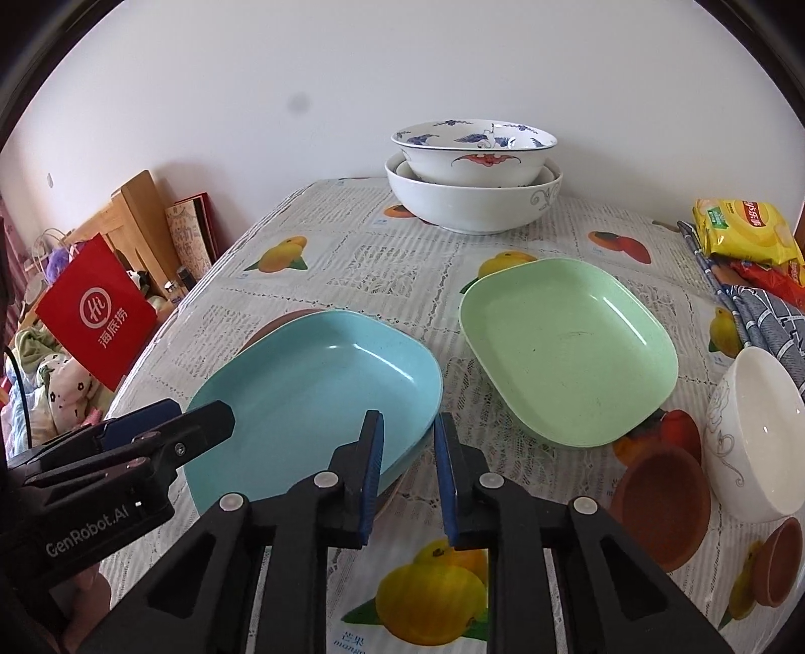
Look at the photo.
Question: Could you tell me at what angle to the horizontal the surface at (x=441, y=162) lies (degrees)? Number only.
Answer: 76

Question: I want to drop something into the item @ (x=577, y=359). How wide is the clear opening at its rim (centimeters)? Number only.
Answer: 14

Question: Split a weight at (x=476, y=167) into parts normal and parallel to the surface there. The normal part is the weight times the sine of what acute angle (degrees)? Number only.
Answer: 12

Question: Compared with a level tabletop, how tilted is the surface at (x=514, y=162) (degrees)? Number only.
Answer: 69

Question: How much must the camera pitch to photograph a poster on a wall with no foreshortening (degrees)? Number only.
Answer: 47

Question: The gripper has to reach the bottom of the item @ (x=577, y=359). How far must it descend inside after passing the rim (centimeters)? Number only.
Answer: 3

